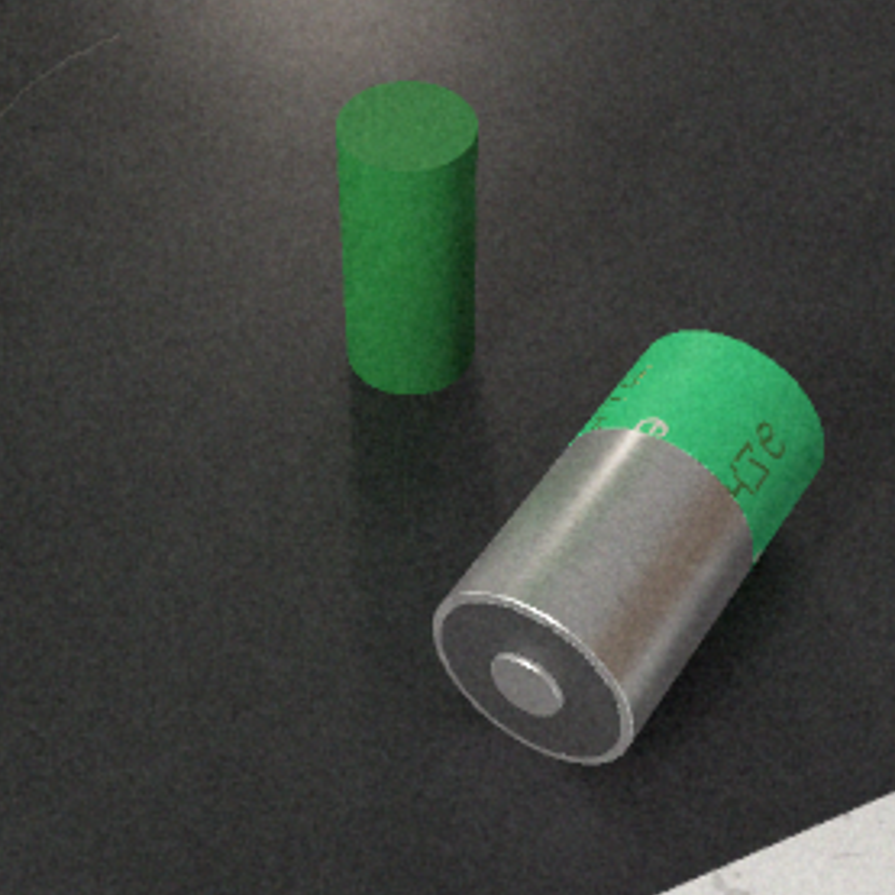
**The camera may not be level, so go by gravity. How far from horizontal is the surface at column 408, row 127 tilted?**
0 deg.

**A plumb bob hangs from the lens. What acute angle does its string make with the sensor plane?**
49 deg.

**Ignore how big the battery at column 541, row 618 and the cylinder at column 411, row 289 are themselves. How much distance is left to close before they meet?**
3.2 centimetres.

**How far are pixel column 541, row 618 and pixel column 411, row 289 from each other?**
7.3 centimetres.

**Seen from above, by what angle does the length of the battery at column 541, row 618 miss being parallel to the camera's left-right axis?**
57 deg.

